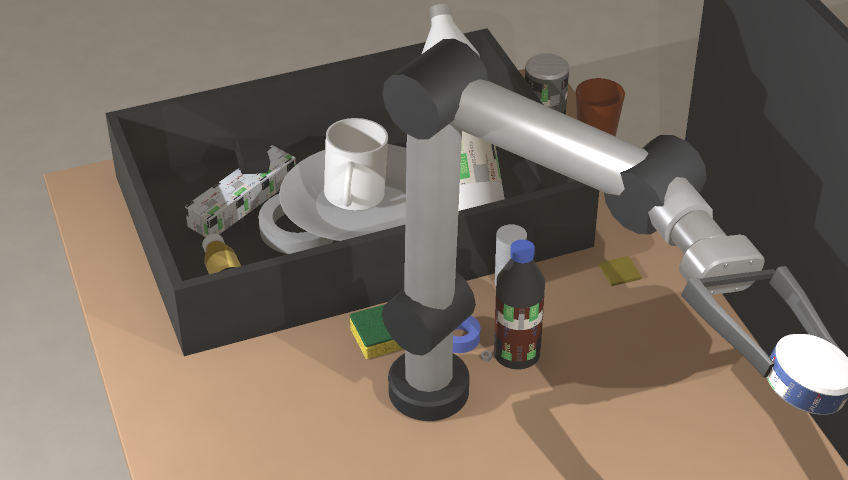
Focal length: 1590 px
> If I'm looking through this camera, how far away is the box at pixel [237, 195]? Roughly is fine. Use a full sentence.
Along the camera's viewing axis, the box at pixel [237, 195] is 2.3 meters out.
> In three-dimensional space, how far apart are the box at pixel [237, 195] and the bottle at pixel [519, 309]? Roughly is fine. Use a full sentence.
The direct distance between the box at pixel [237, 195] and the bottle at pixel [519, 309] works out to 0.5 meters.
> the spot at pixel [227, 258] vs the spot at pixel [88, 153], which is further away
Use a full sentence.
Ranking the spot at pixel [227, 258] and the spot at pixel [88, 153] by depth, the farther comes out as the spot at pixel [88, 153].
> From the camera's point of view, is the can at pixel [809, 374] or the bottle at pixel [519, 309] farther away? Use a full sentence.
From the camera's viewpoint, the farther of the bottle at pixel [519, 309] and the can at pixel [809, 374] is the bottle.
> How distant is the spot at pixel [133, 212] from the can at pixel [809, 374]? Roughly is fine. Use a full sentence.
The direct distance between the can at pixel [809, 374] and the spot at pixel [133, 212] works out to 1.1 meters.
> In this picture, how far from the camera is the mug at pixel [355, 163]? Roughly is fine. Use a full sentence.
The camera sees the mug at pixel [355, 163] at a depth of 2.2 meters.
